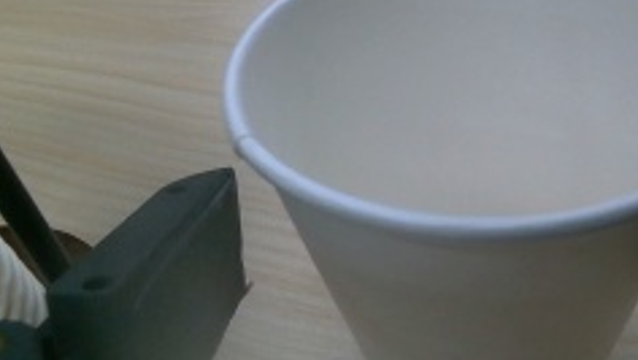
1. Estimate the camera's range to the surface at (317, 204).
About 0.058 meters.
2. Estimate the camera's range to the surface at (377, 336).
About 0.096 meters.
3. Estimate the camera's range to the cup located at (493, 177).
About 0.132 meters.
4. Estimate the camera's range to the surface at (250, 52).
About 0.093 meters.
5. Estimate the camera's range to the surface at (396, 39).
About 0.117 meters.
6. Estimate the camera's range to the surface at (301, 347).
About 0.157 meters.
